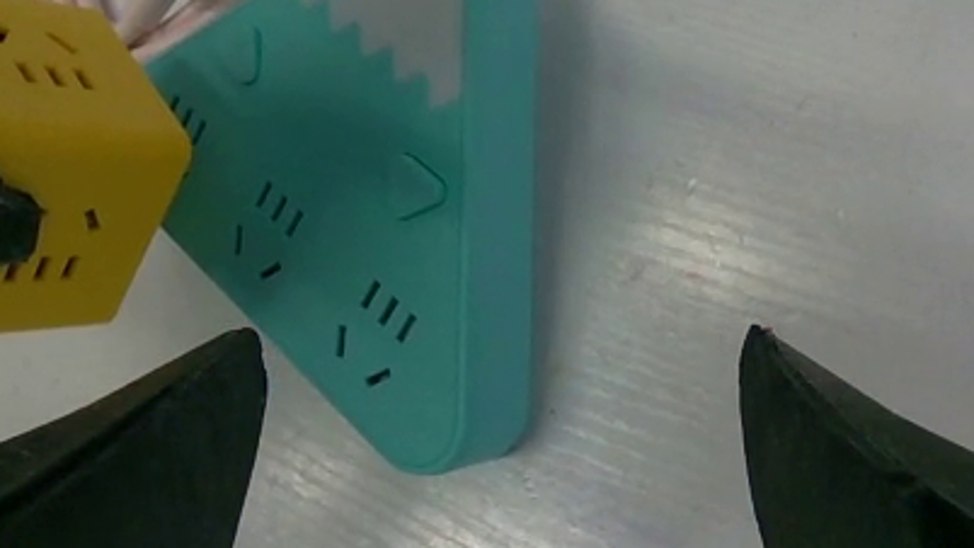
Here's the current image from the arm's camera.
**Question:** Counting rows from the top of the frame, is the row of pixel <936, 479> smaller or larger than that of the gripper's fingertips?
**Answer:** Larger.

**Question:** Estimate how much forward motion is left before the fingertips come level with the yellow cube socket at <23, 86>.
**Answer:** 6.8 cm.

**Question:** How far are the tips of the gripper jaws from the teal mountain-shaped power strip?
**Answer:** 9.7 cm.

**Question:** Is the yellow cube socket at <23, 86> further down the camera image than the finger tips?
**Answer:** No.

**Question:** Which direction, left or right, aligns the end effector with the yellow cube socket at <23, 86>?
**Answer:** Left.

